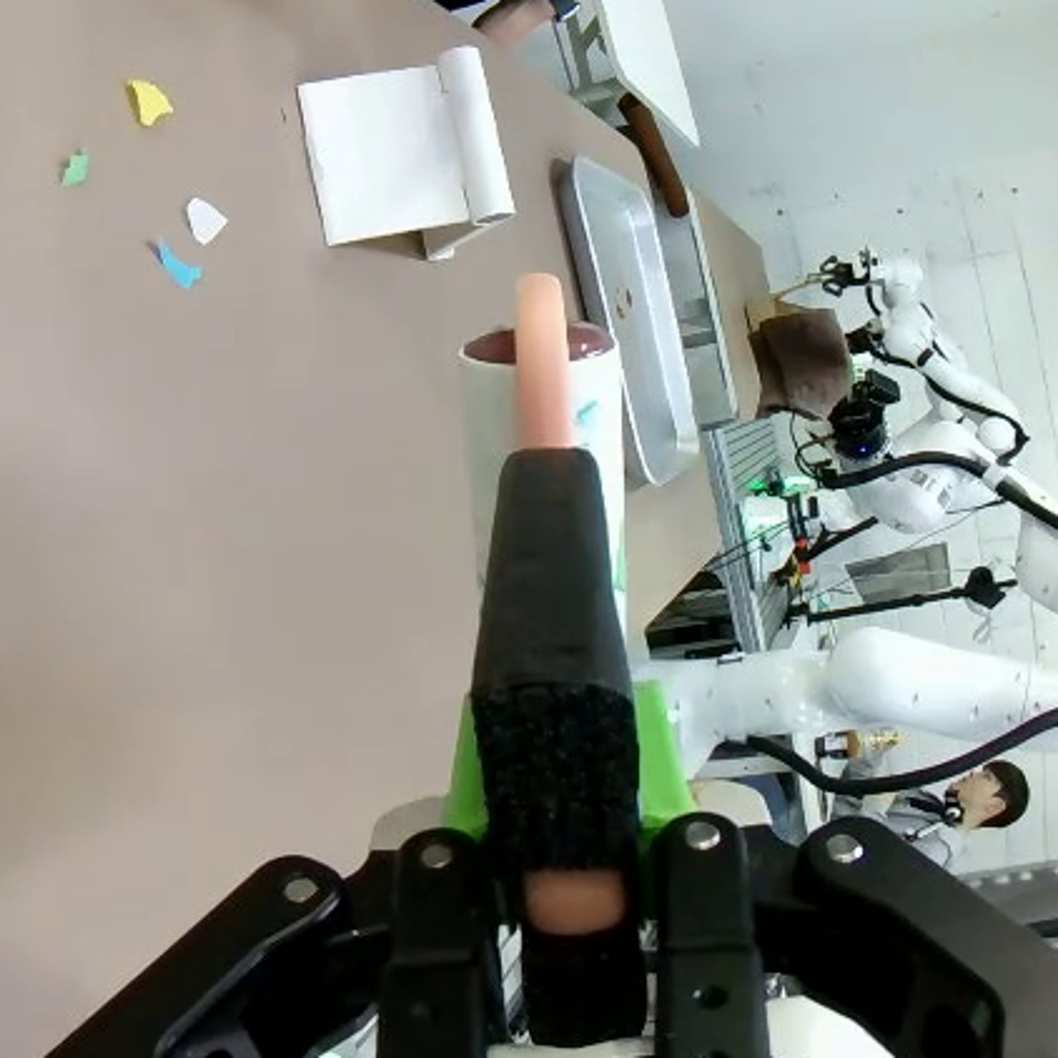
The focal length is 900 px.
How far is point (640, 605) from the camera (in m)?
0.93
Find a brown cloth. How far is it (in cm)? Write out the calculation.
Position in the image: (803, 357)
Edges: (758, 369), (848, 359)
Size in the image = sqrt((848 - 758)^2 + (369 - 359)^2) = 91 px
Real size ≈ 11.4 cm
Distance from the camera = focal length * real size / size in the image = 900 * 11.4 / 91 = 112.7 cm
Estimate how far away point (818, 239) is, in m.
3.99
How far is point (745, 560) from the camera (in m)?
2.27
